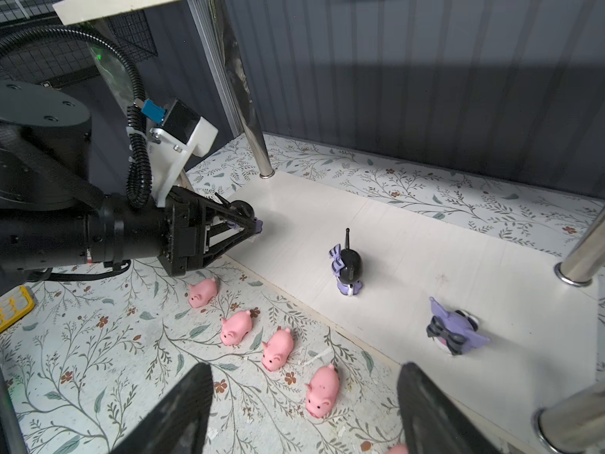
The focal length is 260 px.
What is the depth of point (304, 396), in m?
0.301
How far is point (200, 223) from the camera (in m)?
0.254
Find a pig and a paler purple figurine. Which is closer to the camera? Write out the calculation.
Pig: at (279, 347), depth ≈ 32.1 cm
Paler purple figurine: at (452, 327), depth ≈ 22.6 cm
Compare the depths: 22.6 < 32.1
Answer: paler purple figurine
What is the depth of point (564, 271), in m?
0.276
